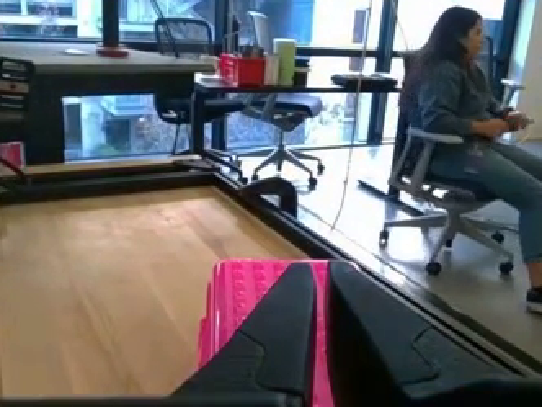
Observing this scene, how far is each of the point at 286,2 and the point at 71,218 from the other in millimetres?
3493

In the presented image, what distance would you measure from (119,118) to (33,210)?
2.62m

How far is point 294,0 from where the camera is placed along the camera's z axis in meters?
3.82

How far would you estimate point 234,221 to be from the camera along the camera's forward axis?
68.9 cm

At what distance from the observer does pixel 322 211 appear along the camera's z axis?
11.091 feet

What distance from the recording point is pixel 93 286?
0.50 m

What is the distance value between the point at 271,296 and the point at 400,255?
2803mm

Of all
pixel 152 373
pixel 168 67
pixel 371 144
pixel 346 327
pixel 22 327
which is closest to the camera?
pixel 346 327

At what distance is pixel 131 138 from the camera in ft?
10.60

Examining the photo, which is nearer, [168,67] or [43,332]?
[43,332]

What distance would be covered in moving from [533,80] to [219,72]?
119.37 inches

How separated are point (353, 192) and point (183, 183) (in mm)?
3104

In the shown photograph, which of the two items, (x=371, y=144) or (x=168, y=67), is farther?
(x=371, y=144)

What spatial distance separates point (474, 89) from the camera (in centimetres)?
238.1

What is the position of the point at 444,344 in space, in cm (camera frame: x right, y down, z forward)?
(2.3, 1.8, 7.0)

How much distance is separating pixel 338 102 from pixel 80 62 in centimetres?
324.8

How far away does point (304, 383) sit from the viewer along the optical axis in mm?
61

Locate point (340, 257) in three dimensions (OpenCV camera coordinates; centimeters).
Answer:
(7.6, 5.9, 58.7)

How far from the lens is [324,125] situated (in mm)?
4137

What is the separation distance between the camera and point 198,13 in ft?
11.47

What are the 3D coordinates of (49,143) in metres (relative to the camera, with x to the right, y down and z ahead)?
(-0.433, -0.118, 1.026)

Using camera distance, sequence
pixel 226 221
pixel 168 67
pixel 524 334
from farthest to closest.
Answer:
pixel 524 334 > pixel 168 67 > pixel 226 221

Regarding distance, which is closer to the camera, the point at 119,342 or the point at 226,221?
the point at 119,342
